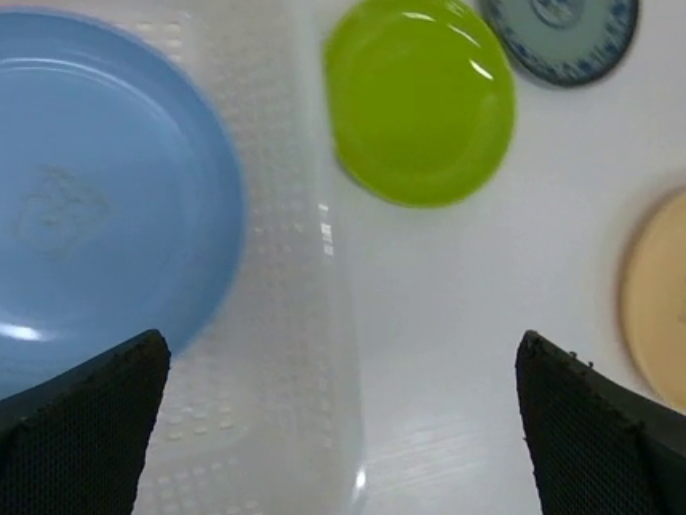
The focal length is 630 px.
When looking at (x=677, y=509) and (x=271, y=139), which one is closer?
(x=677, y=509)

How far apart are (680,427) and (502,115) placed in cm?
40.0

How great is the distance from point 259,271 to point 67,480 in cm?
26.5

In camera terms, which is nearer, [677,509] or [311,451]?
[677,509]

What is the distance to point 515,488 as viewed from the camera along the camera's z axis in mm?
480

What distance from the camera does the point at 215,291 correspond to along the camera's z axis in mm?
344

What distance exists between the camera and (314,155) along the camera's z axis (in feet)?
1.015

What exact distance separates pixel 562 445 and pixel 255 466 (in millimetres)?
292

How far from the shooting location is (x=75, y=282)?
1.091 feet

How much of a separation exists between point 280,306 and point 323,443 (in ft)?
0.255

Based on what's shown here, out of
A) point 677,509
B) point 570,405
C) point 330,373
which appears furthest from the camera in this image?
point 330,373

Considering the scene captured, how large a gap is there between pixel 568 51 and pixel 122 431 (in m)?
0.471

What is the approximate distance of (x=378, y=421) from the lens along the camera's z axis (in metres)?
0.436

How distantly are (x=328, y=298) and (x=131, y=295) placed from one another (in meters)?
0.111

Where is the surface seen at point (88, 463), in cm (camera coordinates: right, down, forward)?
(-4.4, 3.6, 10.9)

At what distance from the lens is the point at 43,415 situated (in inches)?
3.74

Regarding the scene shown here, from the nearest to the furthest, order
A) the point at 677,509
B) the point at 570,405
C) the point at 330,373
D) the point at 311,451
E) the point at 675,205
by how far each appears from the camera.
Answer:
the point at 677,509
the point at 570,405
the point at 330,373
the point at 311,451
the point at 675,205

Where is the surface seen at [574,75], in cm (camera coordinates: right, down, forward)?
(18.2, -14.2, 48.8)

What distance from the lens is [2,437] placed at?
86 millimetres

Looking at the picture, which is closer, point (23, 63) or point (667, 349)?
point (23, 63)

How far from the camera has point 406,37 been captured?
436mm

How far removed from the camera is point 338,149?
0.411 m

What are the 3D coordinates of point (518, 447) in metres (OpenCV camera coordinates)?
(0.137, 0.148, 0.481)
